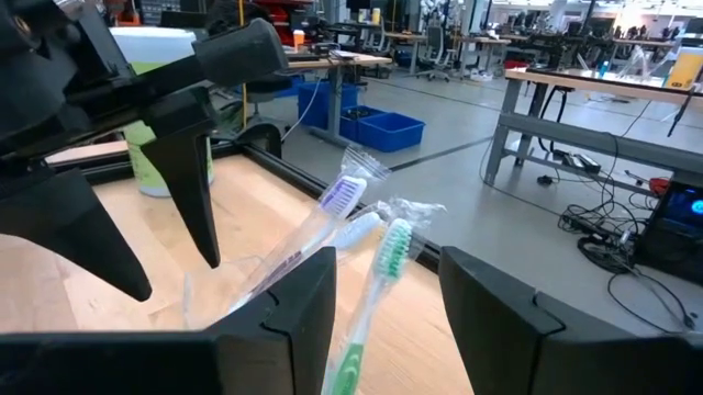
As seen by the hand camera, should the hand move up or down to line up on the green-bristled toothbrush? -> down
How far must the jaws travel forward to reach the level of the green-bristled toothbrush? Roughly is fine. Don't use digits. -> five centimetres
